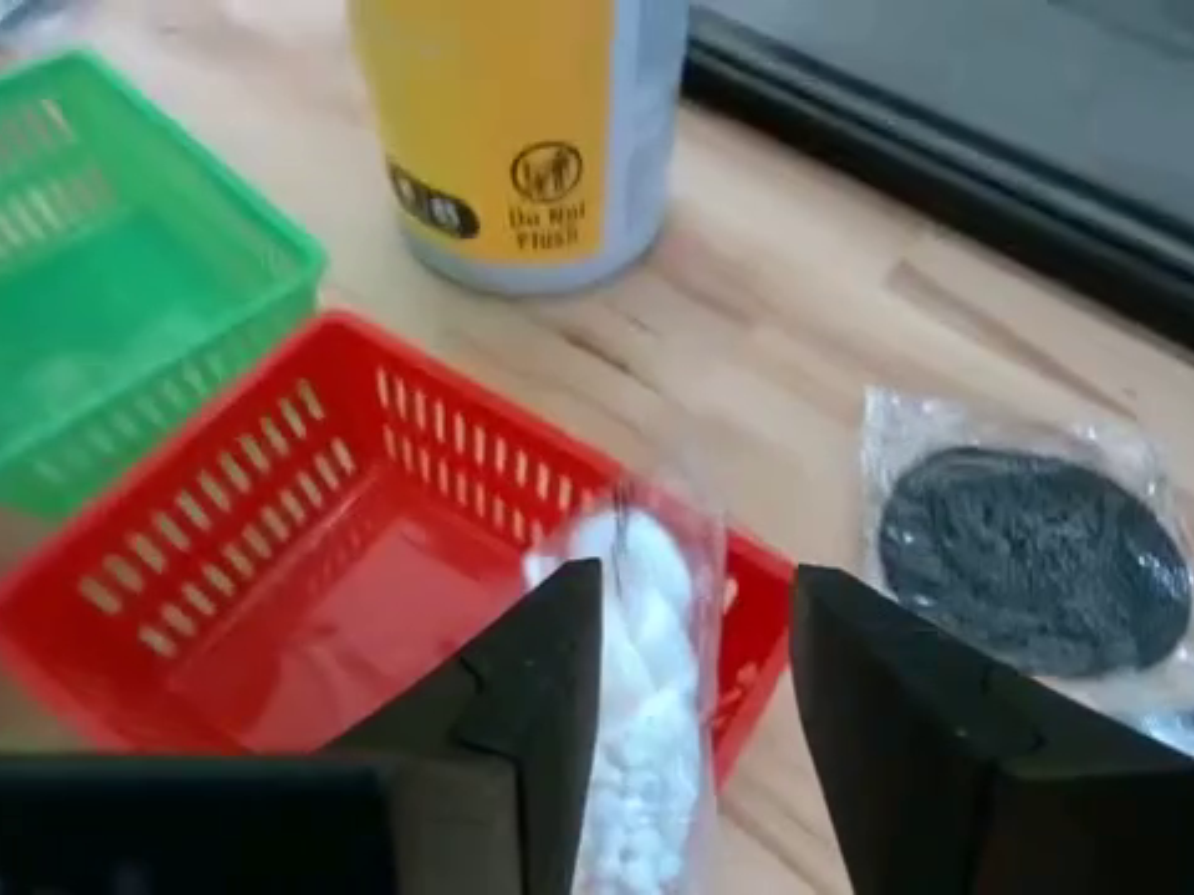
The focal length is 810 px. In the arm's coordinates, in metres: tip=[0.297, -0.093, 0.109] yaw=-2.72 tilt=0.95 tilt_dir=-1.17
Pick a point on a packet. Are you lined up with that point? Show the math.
Packet: pixel (692, 672)
Where the gripper would land, going straight down: (669, 698)
Gap right in the picture ≈ 0.005 m
Gap up in the picture ≈ 0.006 m
Picture right, in the arm's axes = (cos(yaw), sin(yaw)) = (cos(-2.72), sin(-2.72)) = (-0.912, -0.409)
Picture up, in the arm's axes = (-sin(yaw), cos(yaw)) = (0.409, -0.912)
Move = gap right × picture right + gap up × picture up = 0.005 × (-0.912, -0.409) + 0.006 × (0.409, -0.912) = (-0.002, -0.008) m
Goal = tip + move = (0.297, -0.093) + (-0.002, -0.008) = (0.295, -0.101) m
Length of the move = √((-0.002)² + (-0.008)²) = 0.008 m
Lined up (within 0.02 m)? 0.008 < 0.02, so yes
